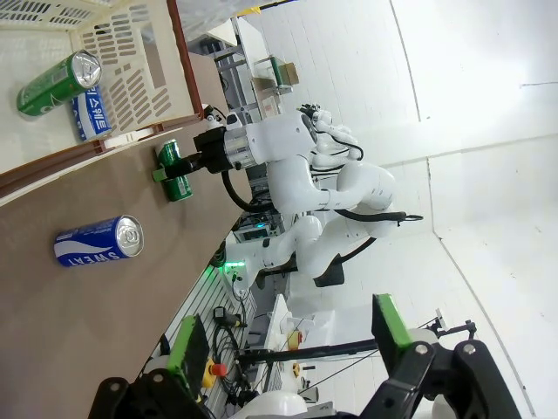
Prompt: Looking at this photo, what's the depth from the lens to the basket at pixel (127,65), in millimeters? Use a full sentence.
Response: From where the picture was taken, the basket at pixel (127,65) is about 417 millimeters away.

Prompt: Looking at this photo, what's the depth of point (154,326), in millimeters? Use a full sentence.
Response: From where the picture was taken, point (154,326) is about 548 millimeters away.

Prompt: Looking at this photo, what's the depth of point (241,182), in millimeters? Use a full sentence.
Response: From where the picture was taken, point (241,182) is about 1202 millimeters away.

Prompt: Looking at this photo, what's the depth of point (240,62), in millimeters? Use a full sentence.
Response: From where the picture was taken, point (240,62) is about 3329 millimeters away.

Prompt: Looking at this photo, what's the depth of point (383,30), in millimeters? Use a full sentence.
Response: From where the picture was taken, point (383,30) is about 3618 millimeters away.

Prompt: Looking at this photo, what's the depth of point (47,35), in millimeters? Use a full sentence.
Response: From where the picture was taken, point (47,35) is about 347 millimeters away.

